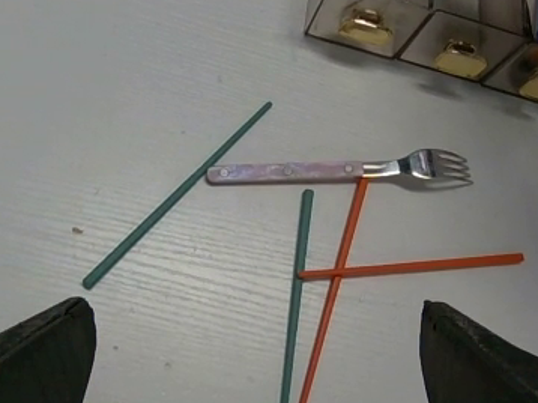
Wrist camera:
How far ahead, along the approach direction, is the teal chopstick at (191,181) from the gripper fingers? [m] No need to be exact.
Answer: 0.21 meters forward.
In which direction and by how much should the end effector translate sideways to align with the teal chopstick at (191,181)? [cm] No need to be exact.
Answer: Approximately 5 centimeters left.
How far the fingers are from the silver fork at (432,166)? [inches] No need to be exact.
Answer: Roughly 14 inches.
